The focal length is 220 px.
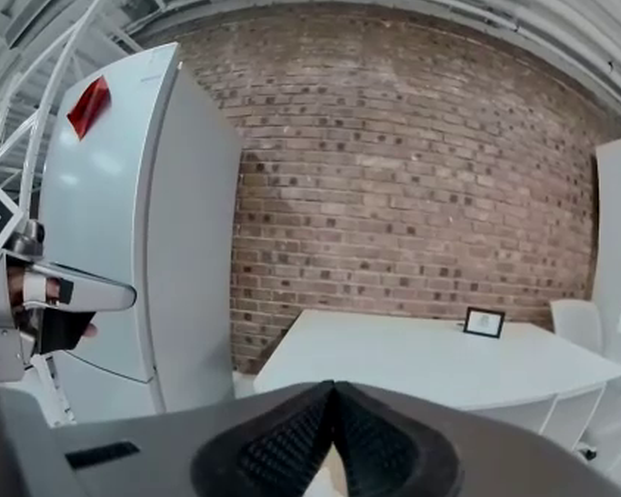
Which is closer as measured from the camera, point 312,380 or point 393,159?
point 312,380

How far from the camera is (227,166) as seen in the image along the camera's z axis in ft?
2.811

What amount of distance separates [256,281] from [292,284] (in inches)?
6.63

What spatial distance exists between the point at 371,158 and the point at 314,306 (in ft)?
2.392

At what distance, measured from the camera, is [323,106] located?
98.8 cm

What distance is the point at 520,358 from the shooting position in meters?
0.489

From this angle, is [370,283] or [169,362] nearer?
[169,362]

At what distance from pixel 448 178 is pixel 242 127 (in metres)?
1.018

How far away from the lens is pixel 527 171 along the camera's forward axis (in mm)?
860

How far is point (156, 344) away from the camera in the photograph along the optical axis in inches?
19.33

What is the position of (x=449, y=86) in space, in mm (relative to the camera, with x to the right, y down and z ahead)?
(695, -882, 913)

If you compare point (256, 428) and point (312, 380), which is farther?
point (312, 380)

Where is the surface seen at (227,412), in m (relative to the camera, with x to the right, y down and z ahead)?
(-0.033, 0.060, 0.068)

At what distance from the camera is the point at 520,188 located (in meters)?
0.868

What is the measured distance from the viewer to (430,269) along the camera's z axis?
93.0cm

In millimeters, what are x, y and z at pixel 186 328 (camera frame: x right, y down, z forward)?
(-395, 241, 633)

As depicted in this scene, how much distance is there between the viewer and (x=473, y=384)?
0.397m

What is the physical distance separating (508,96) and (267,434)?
66.46 inches

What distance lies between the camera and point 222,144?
0.792 meters

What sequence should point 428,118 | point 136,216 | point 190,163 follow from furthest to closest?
point 428,118 > point 190,163 > point 136,216

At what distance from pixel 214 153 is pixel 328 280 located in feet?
2.229

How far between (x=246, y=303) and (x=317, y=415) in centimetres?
101.7

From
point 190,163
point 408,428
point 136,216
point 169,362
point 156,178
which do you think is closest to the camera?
point 408,428
